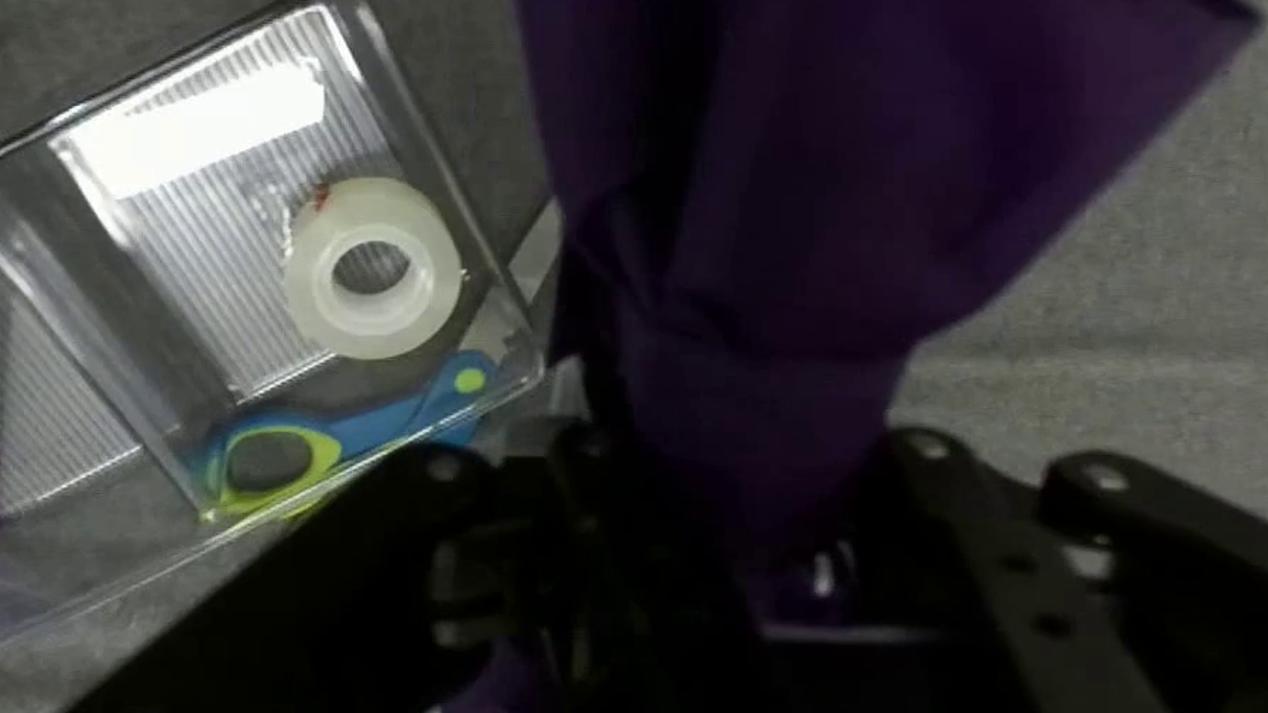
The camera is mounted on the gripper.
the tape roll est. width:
53 mm.
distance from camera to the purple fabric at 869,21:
116 mm.
